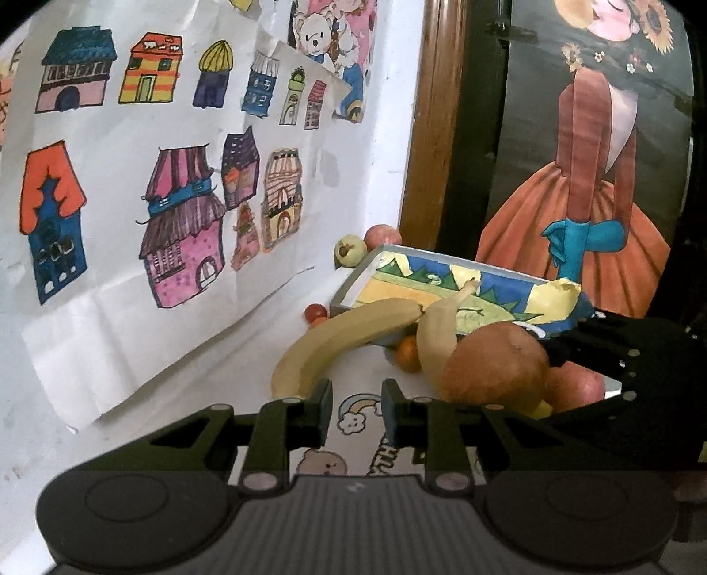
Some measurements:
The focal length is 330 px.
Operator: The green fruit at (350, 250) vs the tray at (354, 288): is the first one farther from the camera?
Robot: yep
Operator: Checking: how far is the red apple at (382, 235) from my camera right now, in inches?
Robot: 22.1 in
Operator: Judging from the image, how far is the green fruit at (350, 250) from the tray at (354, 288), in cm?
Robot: 10.7 cm
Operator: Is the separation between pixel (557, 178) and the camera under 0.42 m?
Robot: nope
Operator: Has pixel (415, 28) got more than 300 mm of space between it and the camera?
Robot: yep
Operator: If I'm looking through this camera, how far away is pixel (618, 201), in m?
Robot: 0.622 m
